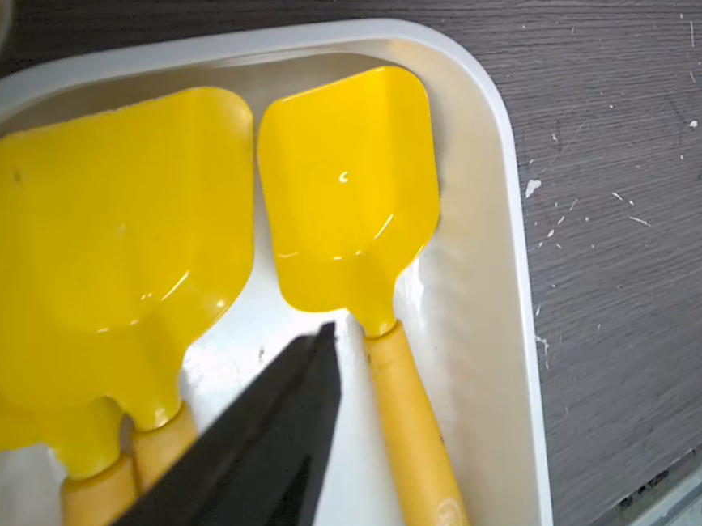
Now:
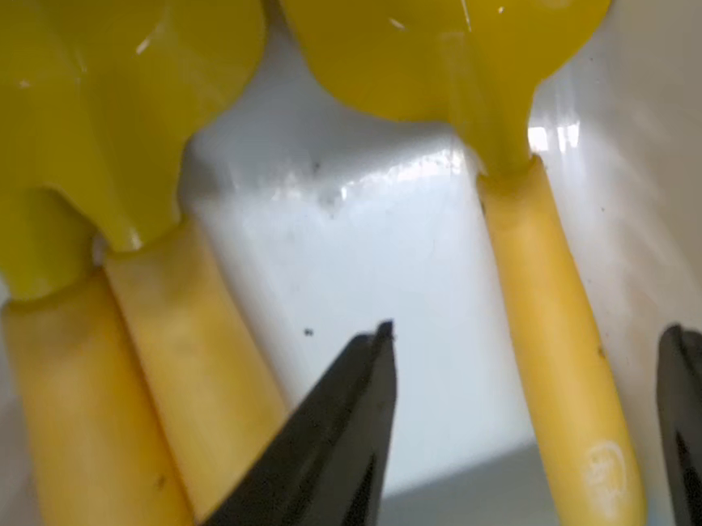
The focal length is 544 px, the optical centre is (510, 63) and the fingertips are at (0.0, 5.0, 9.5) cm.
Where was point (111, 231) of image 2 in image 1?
[142, 418]
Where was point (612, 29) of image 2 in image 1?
[437, 241]
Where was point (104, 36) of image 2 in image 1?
[154, 292]
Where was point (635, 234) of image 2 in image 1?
[457, 360]
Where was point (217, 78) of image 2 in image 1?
[215, 304]
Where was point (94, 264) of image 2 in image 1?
[122, 447]
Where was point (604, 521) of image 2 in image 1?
out of view
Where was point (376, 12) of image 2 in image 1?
[314, 251]
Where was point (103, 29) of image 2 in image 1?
[154, 288]
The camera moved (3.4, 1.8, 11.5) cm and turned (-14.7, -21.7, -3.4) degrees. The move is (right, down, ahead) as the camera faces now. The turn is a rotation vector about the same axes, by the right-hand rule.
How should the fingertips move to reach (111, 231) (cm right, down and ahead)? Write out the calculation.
In image 1: (142, 418)
Lens distortion: small
Corrected for the turn = (142, 418) rotated by (14.7, 21.7, 3.4) degrees = (401, 197)
Shift in x = 401 - 111 = 290 px
Pixels from centre = 401 - 510 = -109 px
Depth = (focal length · move right - pixels from centre · move ahead) / shift = (544 · 3.4 - (-109) · 11.5) / 290 = (1849.6 - (-1253.5)) / 290 = 3103.1 / 290 = 10.7 cm
Right of the camera ≈ -7.9 cm
Down from the camera ≈ 3.1 cm
Offset = (right, down, depth) - fingertips = (-7.9, 3.1, 10.7) - (0.0, 5.0, 9.5) = (-7.9, -1.9, 1.2) cm
Would the fingertips close on that exact spot? no
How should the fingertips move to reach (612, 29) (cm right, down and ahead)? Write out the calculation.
In image 1: (437, 241)
Lens distortion: small, but non-square pixels can throw off triangulation
Depth by eye ≈ 12.6 cm
Right of the camera = (x - centre x) · depth / focal length = (612 - 510) · 12.6 / 544 = 2.4 cm
Down from the camera = (y - centre y) · depth / focal length = (29 - 63) · 12.6 / 544 = -0.8 cm
Offset = (right, down, depth) - fingertips = (2.4, -0.8, 12.6) - (0.0, 5.0, 9.5) = (2.4, -5.8, 3.1) cm
Would the fingertips close on that exact spot? no
